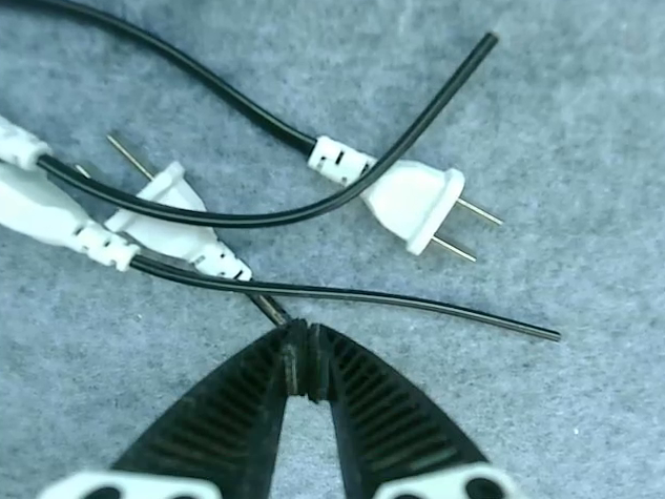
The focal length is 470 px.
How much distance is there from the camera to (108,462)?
18.9 centimetres

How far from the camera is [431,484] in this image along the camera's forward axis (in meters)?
0.075

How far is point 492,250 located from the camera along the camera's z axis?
0.465 feet

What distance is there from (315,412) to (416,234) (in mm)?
84

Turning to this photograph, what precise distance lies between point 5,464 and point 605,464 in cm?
23.8

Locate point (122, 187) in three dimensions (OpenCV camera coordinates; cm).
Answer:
(-6.0, -1.8, 13.7)

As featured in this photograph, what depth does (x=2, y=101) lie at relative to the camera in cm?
12.8

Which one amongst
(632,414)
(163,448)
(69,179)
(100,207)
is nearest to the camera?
(163,448)

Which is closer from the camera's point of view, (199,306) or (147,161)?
(147,161)

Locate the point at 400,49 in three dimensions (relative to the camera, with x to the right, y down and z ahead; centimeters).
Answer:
(1.7, -5.0, 11.8)

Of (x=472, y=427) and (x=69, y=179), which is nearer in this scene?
(x=69, y=179)

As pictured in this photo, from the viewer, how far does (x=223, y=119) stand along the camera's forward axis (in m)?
0.127

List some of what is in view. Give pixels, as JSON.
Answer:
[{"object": "thin black cord", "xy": [396, 299]}]

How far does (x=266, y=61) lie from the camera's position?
4.75 inches

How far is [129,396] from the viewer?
0.568ft

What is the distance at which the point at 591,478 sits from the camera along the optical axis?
184mm

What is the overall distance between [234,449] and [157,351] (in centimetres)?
9.0

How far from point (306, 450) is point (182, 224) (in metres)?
0.106
